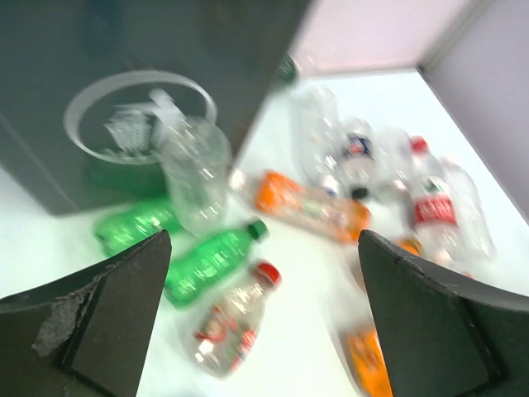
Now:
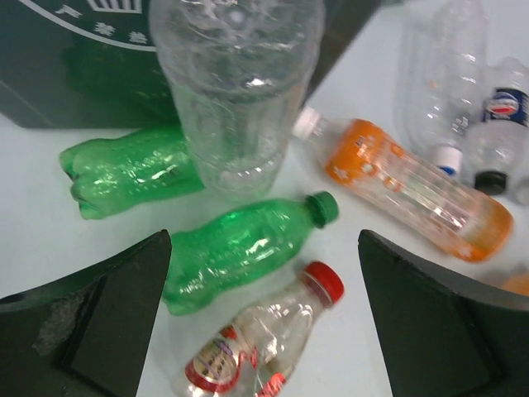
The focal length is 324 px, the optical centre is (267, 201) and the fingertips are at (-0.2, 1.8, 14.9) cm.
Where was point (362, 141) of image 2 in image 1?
[272, 184]
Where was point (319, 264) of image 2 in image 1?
[262, 263]
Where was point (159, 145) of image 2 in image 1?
[153, 210]
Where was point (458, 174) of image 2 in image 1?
[337, 192]
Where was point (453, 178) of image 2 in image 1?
[331, 196]
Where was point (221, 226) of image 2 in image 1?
[198, 250]
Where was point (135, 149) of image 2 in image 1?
[140, 214]
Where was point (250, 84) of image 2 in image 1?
[201, 170]
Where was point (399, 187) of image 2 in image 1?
[300, 208]
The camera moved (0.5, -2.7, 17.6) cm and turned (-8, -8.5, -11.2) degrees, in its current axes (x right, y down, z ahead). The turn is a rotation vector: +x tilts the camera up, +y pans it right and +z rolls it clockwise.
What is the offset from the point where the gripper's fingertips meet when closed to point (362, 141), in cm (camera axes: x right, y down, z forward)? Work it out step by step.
In image 1: (272, 184)
Lens distortion: small
With the camera's turn undone = (272, 184) rotated by (8, 8.5, 11.2) degrees = (329, 144)
Disparity in x = 329 - 362 = -33 px
Pixels from centre = 329 - 267 = 62 px
Depth = (focal length * move right - pixels from centre * move ahead) / disparity = (324 * 0.5 - 62 * 17.6) / (-33) = (162 - 1091.2) / (-33) = -929.2 / (-33) = 28.2 cm
Right of the camera = (x - centre x) * depth / focal length = (362 - 267) * 28.2 / 324 = 8.3 cm
Down from the camera = (y - centre y) * depth / focal length = (141 - 201) * 28.2 / 324 = -5.2 cm
From the fingertips = (right, down, depth) - fingertips = (8.3, -5.2, 28.2) - (-0.2, 1.8, 14.9) = (8.5, -7.0, 13.3) cm
Between the fingers? no
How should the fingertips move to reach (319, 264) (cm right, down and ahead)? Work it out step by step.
In image 1: (262, 263)
Lens distortion: small
With the camera's turn undone = (262, 263) rotated by (8, 8.5, 11.2) degrees = (302, 220)
Disparity in y = 220 - 264 = -44 px
Pixels from centre = 220 - 201 = 19 px
Depth = (focal length * move down - pixels from centre * move ahead) / disparity = (324 * (-2.7) - 19 * 17.6) / (-44) = (-874.8 - 334.4) / (-44) = -1209.2 / (-44) = 27.5 cm
Right of the camera = (x - centre x) * depth / focal length = (319 - 267) * 27.5 / 324 = 4.4 cm
Down from the camera = (y - centre y) * depth / focal length = (264 - 201) * 27.5 / 324 = 5.3 cm
From the fingertips = (right, down, depth) - fingertips = (4.4, 5.3, 27.5) - (-0.2, 1.8, 14.9) = (4.6, 3.5, 12.6) cm
Between the fingers? no
